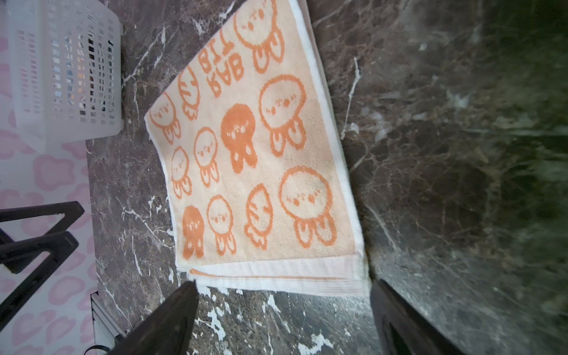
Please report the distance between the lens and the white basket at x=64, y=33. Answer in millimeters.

About 281 mm

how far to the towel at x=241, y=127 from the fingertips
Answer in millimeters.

About 153 mm

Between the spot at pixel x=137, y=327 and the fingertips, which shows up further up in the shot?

The fingertips

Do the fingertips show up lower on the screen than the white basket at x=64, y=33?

Yes

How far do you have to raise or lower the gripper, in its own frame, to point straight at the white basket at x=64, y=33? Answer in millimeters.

Up 132 mm

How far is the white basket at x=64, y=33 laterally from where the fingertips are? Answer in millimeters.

Left 306 mm

